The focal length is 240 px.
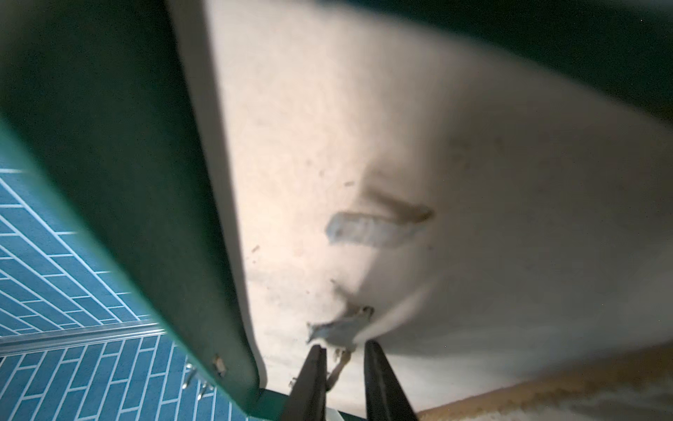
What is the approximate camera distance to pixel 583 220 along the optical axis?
1.72 inches

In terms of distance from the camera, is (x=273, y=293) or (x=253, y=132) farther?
(x=273, y=293)

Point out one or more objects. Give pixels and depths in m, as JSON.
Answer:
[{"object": "small pale blurred scrap", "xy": [342, 330], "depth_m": 0.086}]

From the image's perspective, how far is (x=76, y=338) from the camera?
2.052 feet

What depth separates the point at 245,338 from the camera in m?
0.107

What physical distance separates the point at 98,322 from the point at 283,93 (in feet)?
2.990

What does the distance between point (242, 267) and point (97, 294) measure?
733mm

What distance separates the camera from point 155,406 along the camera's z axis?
581 millimetres

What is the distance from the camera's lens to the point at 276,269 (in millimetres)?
67

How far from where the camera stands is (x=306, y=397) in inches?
2.59

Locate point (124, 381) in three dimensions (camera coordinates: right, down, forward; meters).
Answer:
(-0.549, 0.388, 0.601)

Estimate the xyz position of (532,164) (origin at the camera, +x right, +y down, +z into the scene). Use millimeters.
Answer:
(32, -8, 39)

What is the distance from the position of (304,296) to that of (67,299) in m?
0.780

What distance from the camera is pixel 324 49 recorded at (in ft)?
0.116

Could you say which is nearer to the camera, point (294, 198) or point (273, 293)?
point (294, 198)

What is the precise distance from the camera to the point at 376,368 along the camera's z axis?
0.253 ft

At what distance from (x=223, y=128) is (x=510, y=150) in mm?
50

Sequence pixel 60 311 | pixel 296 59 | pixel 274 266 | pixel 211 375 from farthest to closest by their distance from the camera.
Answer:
1. pixel 60 311
2. pixel 211 375
3. pixel 274 266
4. pixel 296 59
